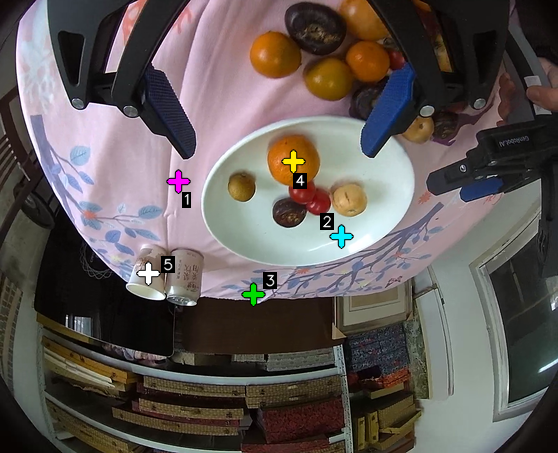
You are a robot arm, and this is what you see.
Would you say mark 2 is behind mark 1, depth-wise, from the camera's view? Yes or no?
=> Yes
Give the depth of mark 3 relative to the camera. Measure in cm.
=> 54.0
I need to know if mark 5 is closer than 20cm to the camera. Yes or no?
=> No
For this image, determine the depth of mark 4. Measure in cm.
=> 17.4
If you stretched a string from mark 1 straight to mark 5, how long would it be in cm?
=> 17.4
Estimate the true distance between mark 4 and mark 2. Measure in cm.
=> 19.3
